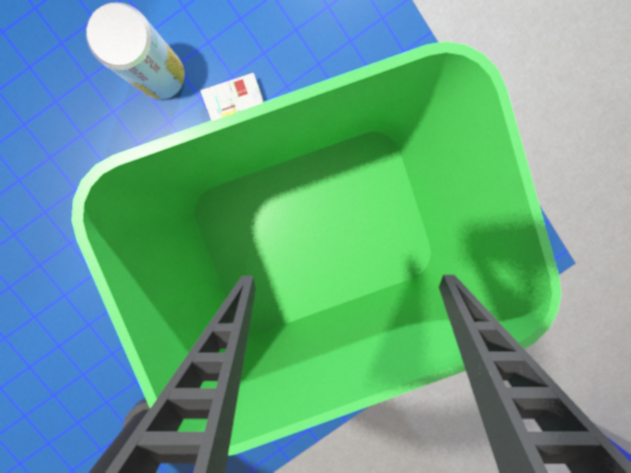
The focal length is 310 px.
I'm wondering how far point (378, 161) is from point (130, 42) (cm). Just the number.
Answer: 35.1
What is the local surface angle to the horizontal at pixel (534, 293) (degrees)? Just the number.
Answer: 90
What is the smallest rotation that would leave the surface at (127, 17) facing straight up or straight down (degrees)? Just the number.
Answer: 0
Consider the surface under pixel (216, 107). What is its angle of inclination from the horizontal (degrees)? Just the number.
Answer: 0
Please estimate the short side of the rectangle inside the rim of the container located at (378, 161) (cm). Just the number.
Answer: 24.0
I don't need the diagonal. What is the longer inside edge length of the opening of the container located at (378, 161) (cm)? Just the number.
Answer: 33.3
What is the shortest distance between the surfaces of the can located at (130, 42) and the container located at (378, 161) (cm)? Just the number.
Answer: 13.9
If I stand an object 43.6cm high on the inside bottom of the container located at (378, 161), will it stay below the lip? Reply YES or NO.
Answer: NO
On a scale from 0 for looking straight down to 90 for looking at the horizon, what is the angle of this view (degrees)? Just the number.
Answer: 6
